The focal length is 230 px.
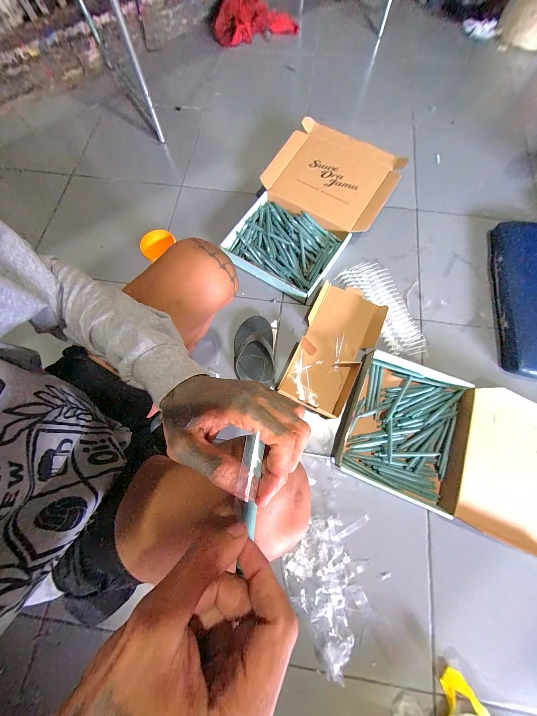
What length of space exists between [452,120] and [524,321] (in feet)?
2.230

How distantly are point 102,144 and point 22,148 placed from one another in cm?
27.8

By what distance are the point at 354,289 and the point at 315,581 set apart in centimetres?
70.2

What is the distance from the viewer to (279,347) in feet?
2.093

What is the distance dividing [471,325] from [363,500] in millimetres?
546

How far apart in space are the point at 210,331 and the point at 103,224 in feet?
2.924

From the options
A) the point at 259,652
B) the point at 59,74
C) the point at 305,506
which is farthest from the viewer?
the point at 59,74

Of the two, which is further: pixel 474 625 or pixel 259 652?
pixel 474 625

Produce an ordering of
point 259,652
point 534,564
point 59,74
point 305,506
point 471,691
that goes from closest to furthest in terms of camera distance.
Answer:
point 259,652
point 305,506
point 471,691
point 534,564
point 59,74

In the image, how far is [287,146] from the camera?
26.62 inches

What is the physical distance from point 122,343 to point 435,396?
66.3 cm

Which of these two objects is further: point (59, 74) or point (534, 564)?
point (59, 74)

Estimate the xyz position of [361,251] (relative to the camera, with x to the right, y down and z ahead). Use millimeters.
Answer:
(277, -320, 675)

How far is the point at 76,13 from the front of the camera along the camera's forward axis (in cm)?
76.9

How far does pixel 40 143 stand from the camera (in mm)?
887

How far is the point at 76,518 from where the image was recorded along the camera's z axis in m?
0.240

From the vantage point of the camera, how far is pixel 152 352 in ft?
0.740

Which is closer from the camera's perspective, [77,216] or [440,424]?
[440,424]

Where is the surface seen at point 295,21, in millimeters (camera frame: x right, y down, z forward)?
(100, -1252, 840)

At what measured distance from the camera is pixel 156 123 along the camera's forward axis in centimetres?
81.3

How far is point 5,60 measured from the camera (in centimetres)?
78.4

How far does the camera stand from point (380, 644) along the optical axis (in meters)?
0.448

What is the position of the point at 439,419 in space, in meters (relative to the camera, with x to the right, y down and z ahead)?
(0.413, 0.148, 0.544)
